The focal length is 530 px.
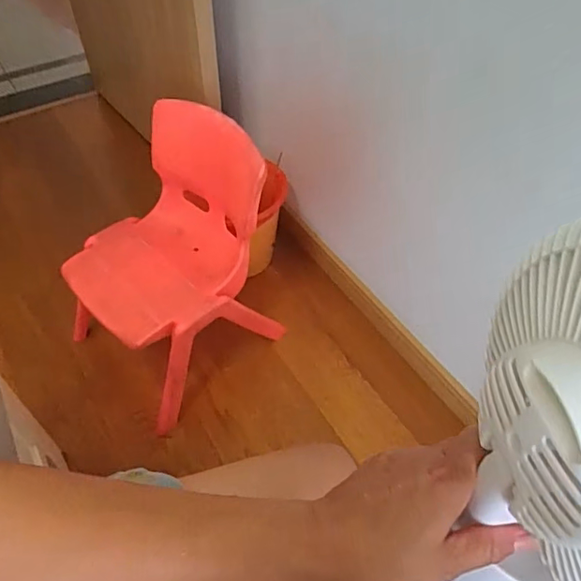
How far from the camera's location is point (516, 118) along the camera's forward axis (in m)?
0.93

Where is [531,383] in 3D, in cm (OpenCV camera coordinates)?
(11.1, 4.3, 24.5)

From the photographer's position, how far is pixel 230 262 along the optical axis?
984mm

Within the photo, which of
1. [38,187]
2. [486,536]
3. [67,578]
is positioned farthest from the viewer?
[38,187]

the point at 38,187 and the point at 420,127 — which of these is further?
the point at 38,187

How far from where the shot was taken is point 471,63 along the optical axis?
833 mm

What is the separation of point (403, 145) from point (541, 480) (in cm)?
87.1

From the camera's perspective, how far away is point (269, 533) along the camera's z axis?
0.926ft

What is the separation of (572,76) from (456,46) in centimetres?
20.1

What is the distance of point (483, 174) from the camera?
1037 mm

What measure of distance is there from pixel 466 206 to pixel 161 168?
2.055 feet

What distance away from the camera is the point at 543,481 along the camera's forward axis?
0.24m

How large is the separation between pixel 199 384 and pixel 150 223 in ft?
1.14

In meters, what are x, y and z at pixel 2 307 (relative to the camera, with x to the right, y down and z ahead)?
(-0.661, 0.040, 1.218)

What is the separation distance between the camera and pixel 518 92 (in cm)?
87.7

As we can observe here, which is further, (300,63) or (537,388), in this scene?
(300,63)

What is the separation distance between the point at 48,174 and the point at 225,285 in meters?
1.03

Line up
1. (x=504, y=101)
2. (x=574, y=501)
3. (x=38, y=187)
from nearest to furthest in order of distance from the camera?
(x=574, y=501)
(x=504, y=101)
(x=38, y=187)

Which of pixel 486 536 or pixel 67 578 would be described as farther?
pixel 486 536

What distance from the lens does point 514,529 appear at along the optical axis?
0.30 m

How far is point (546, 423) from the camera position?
0.23 metres

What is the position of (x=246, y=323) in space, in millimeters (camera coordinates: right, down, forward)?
(-85, 65, 1039)

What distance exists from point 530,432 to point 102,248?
915mm
